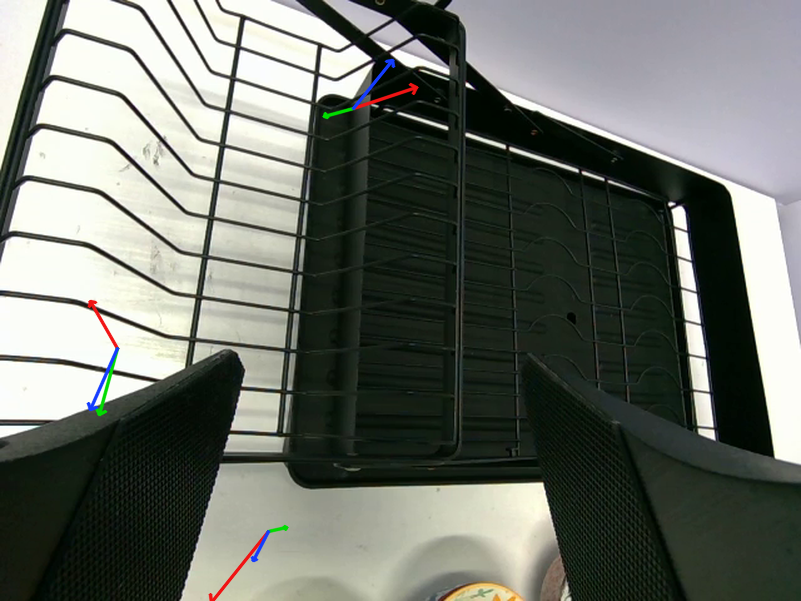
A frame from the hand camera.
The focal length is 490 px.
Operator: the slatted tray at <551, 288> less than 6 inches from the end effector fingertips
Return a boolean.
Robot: false
